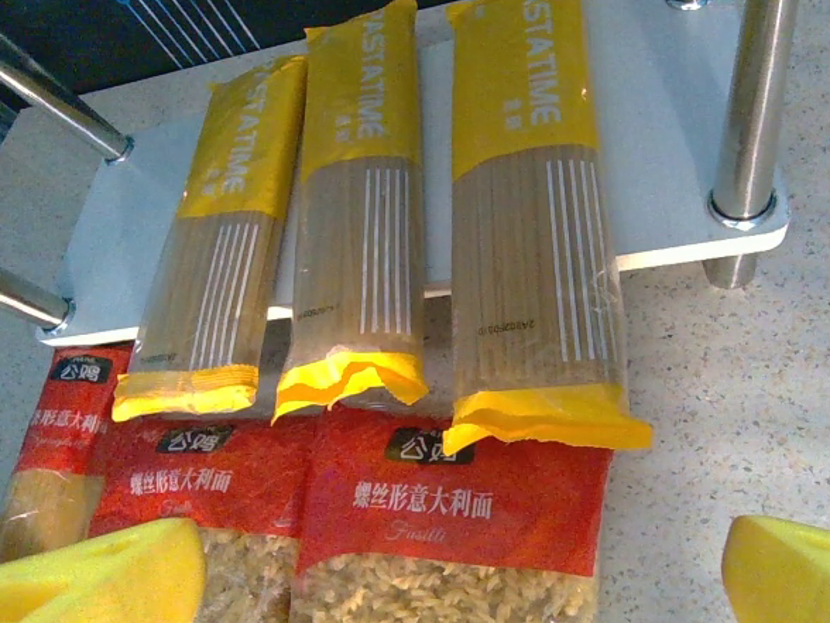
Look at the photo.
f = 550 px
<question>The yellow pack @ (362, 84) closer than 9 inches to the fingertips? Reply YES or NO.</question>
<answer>NO.</answer>
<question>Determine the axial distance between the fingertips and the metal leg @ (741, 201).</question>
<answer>About 7.2 inches.</answer>
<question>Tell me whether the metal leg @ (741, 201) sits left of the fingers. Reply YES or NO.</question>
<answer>NO.</answer>
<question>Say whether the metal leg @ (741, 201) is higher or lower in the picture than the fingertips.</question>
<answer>Higher.</answer>
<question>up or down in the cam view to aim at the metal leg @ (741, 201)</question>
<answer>Up.</answer>
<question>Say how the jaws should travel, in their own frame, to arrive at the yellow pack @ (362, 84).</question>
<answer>2.4 inches to the left, then 2.5 inches up, then 12.7 inches forward.</answer>
